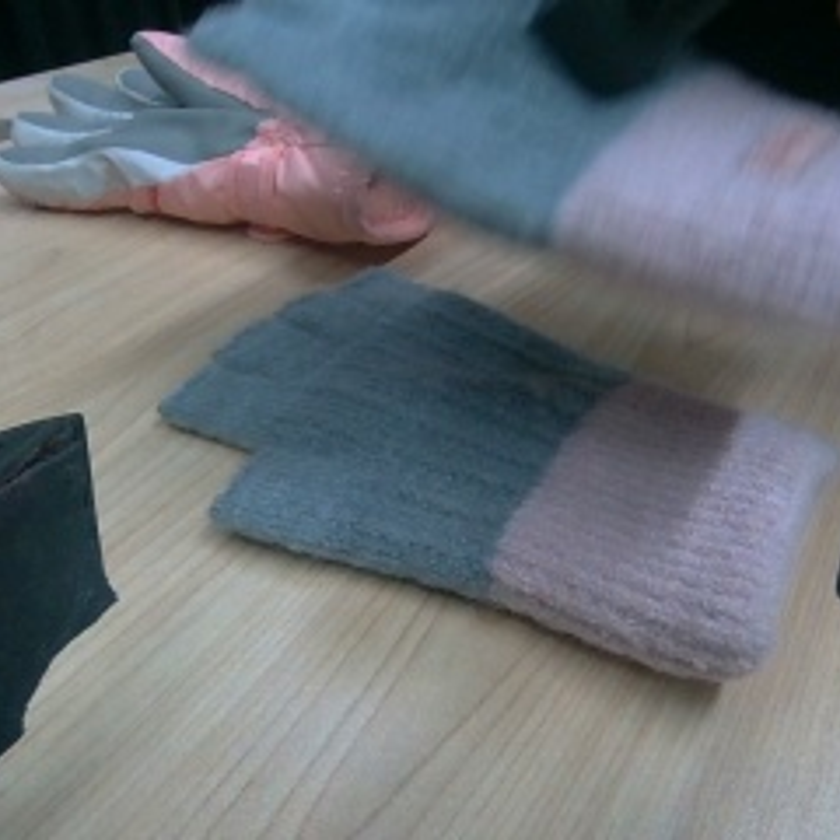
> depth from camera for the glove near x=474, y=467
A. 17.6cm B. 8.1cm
A. 17.6cm
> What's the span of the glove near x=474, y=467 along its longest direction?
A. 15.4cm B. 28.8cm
A. 15.4cm
